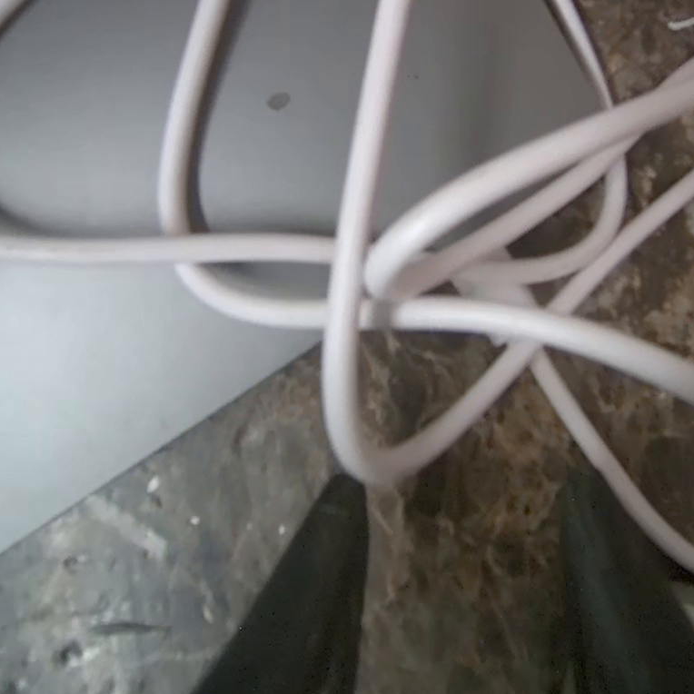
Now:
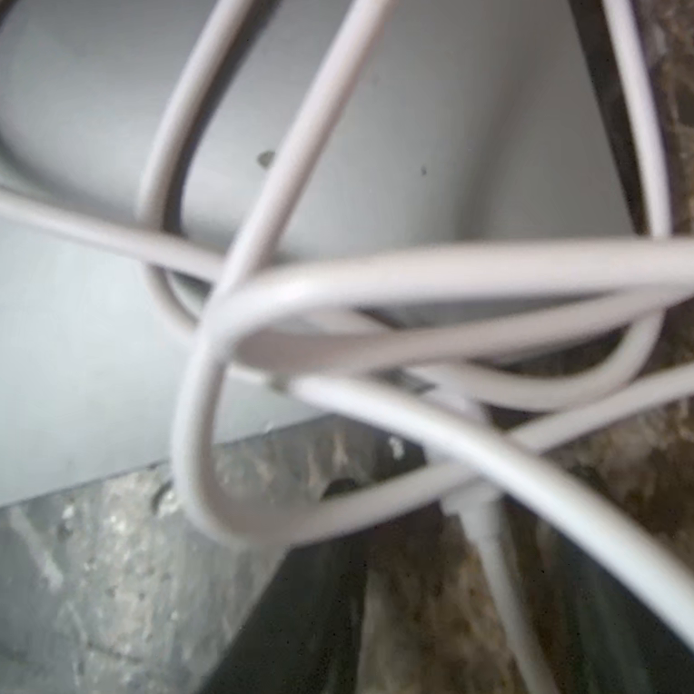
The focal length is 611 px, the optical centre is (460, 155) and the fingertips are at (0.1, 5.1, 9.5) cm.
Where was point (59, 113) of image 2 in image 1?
[54, 161]
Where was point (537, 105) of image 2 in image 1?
[511, 25]
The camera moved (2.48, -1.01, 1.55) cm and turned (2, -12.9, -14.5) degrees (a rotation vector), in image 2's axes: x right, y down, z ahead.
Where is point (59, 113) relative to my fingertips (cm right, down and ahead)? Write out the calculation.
Match in image 1: (54, 161)
Lens distortion: small
Without the rotation = (54, 161) rotated by (-2, 12.9, 14.5) degrees = (236, 106)
Parallax in x = 236 - 59 = 177 px
Pixels from centre = 236 - 460 = -224 px
Depth = (focal length * move right - pixels from centre * move ahead) / parallax = (611 * 2.48 - (-224) * 1.55) / 177 = (1515.28 - (-347.2)) / 177 = 1862.48 / 177 = 10.5 cm
Right of the camera = (x - centre x) * depth / focal length = (59 - 460) * 10.5 / 611 = -6.9 cm
Down from the camera = (y - centre y) * depth / focal length = (113 - 155) * 10.5 / 611 = -0.7 cm
Offset = (right, down, depth) - fingertips = (-6.9, -0.7, 10.5) - (0.1, 5.1, 9.5) = (-7.0, -5.8, 1.0) cm
Would the fingertips close on that exact spot? no
